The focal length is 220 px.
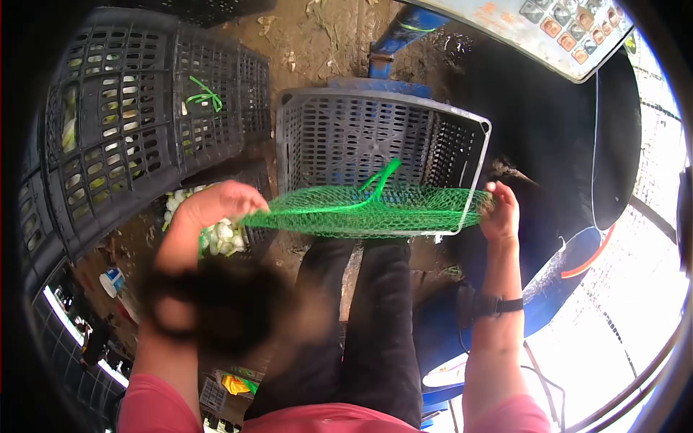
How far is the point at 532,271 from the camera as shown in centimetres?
42.8

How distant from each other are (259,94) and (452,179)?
612mm

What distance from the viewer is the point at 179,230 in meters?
0.249

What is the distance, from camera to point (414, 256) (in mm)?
961

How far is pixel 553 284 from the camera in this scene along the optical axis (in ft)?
2.320

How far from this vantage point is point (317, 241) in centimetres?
80.5

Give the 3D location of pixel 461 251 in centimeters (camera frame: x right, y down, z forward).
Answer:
(48.6, 13.1, 95.0)

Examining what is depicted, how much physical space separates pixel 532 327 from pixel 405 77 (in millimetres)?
1332

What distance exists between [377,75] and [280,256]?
0.760 meters

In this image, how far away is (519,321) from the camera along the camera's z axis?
0.850ft

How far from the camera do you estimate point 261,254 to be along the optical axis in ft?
2.177

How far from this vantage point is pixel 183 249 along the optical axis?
10.19 inches

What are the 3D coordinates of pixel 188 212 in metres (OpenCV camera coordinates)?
(-0.248, -0.017, 0.259)

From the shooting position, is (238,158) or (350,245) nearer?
(238,158)

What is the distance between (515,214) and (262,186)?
0.742 meters

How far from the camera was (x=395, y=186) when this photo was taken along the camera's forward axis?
662 millimetres

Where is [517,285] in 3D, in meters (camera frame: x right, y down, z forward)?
(0.271, 0.105, 0.293)

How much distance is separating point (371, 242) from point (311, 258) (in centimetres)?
21.6

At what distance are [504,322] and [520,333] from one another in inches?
1.54
